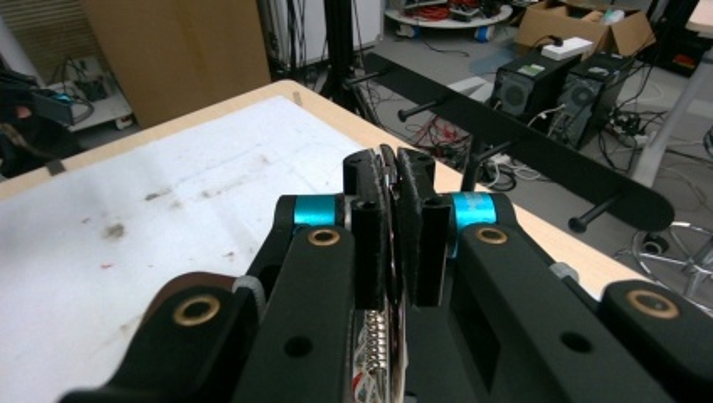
Q1. please estimate depth for the surface at (x=63, y=104)
A1. 0.4 m.

Q2. Estimate the camera's range to the surface at (x=665, y=42).
A2. 2.1 m.

Q3. I need to know which is nearer the camera, the surface at (x=658, y=254) or the surface at (x=273, y=27).
A3. The surface at (x=658, y=254).

Q4. The surface at (x=678, y=160) or the surface at (x=648, y=252): which one is nearer the camera?
A4. The surface at (x=648, y=252).

Q5. Give the depth of the surface at (x=128, y=83) relative to the camera.
A5. 1.8 m.

Q6. Taking depth into account, what's the distance between the surface at (x=665, y=42) and the surface at (x=658, y=254)?
A6. 1.7 m.

Q7. If you stretched a string from the surface at (x=678, y=160) straight to the surface at (x=128, y=83), how long would it be?
A7. 2.5 m.

Q8. Next, the distance between the surface at (x=273, y=27) and the surface at (x=648, y=252).
A8. 1.9 m.

